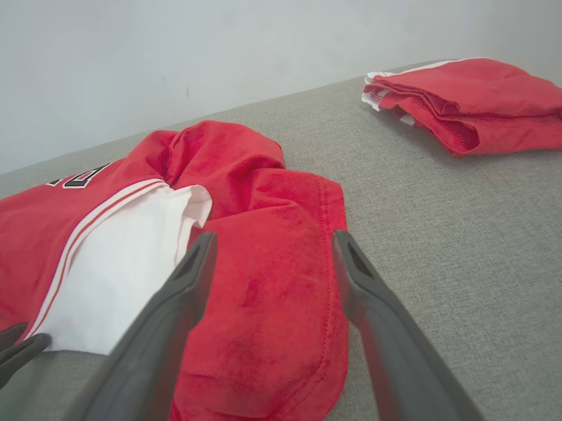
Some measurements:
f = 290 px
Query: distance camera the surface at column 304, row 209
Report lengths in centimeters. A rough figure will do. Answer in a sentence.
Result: Relative to the camera, the surface at column 304, row 209 sits at a depth of 19 cm.
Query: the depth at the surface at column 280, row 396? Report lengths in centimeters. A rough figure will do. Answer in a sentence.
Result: From the viewpoint of this photo, the surface at column 280, row 396 is 13 cm away.
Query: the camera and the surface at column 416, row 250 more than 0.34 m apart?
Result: No
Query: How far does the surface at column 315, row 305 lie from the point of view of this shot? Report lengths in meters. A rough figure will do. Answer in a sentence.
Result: Seen from the camera, the surface at column 315, row 305 lies at a depth of 0.15 m.
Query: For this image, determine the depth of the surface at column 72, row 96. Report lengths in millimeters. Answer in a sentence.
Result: The range from the camera to the surface at column 72, row 96 is 562 mm.
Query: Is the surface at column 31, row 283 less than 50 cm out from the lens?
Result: Yes
